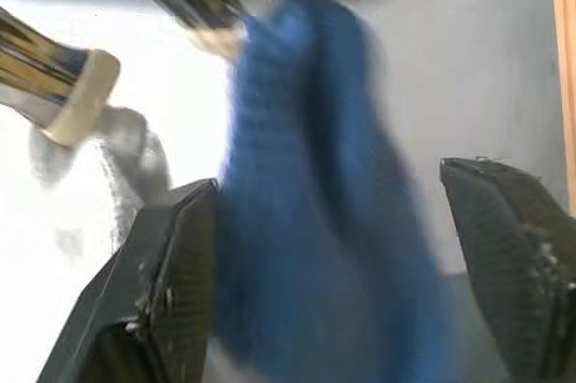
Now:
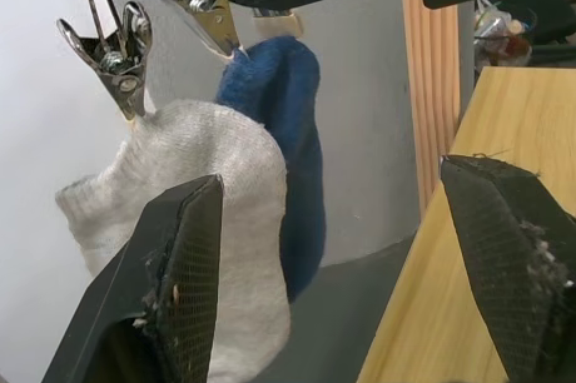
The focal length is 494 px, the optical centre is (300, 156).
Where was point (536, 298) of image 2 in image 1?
on the gripper
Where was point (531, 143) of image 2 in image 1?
out of view
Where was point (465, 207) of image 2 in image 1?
on the gripper
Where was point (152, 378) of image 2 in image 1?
on the gripper
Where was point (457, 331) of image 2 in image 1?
out of view
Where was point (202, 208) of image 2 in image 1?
on the gripper
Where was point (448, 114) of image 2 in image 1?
out of view
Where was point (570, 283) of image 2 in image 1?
on the gripper
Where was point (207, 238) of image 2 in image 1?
on the gripper
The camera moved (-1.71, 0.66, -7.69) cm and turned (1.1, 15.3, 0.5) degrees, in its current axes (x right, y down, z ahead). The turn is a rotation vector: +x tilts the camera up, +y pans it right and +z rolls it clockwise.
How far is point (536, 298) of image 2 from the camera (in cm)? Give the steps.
Same point in image 1: it moves with the camera, so can't triangulate
Depth by eye ~ 6.8 cm
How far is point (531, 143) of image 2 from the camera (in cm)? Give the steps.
Same point in image 1: out of view, so can't triangulate
Depth by eye ~ 41.7 cm
